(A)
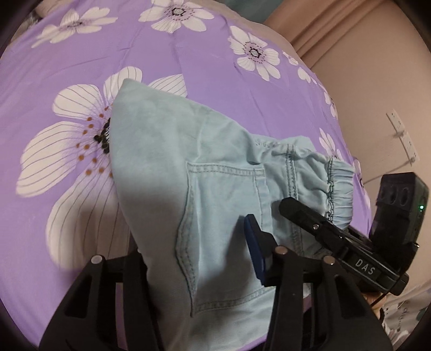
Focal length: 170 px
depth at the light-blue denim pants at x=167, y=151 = 9.4 centimetres
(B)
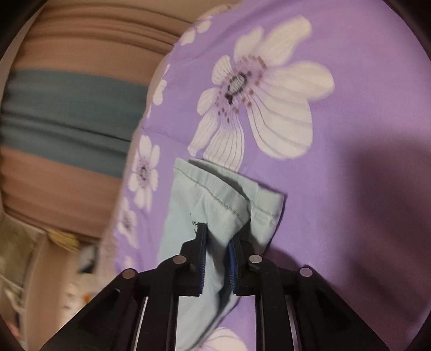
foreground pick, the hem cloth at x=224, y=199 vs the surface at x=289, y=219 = the surface at x=289, y=219
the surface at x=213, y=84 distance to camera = 24.3 centimetres
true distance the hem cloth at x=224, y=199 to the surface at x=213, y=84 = 21.8 centimetres
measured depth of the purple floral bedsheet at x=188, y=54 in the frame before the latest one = 27.5 centimetres
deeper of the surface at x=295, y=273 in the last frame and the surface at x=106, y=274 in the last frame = the surface at x=106, y=274 in the last frame
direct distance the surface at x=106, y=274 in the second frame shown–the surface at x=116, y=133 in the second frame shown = 109.7 centimetres
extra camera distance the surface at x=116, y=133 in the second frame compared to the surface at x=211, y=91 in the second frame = 89.8 centimetres
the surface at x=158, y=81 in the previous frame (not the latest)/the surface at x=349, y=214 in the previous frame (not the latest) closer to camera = the surface at x=349, y=214 in the previous frame (not the latest)
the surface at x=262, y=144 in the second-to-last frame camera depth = 15.6 centimetres
